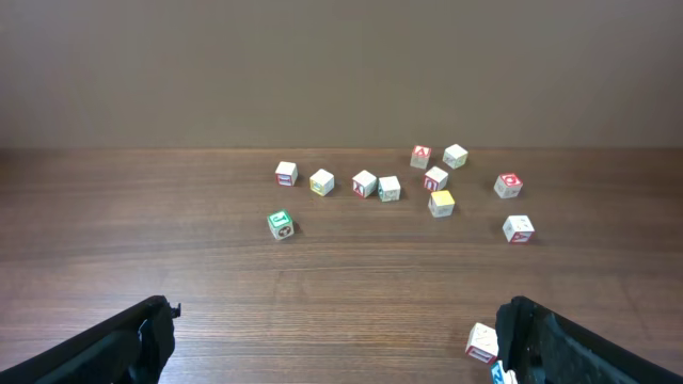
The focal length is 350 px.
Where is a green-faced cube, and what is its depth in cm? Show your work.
Location: (281, 223)
Opposite edges: (275, 212), (286, 237)
Span in the image = sqrt((286 - 275)**2 + (237 - 212)**2) = 27 px
Real span ~ 4.3 cm
Depth = focal length * real span / span in the image = 350 * 4.3 / 27 = 55.7 cm
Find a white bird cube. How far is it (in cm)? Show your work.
Location: (482, 341)
Opposite edges: (477, 359), (490, 327)
Span in the image = sqrt((490 - 477)**2 + (359 - 327)**2) = 35 px
Real span ~ 4.0 cm
Depth = focal length * real span / span in the image = 350 * 4.0 / 35 = 40.0 cm
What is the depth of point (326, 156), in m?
0.68
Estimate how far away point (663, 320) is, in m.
0.44
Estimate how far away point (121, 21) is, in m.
0.53
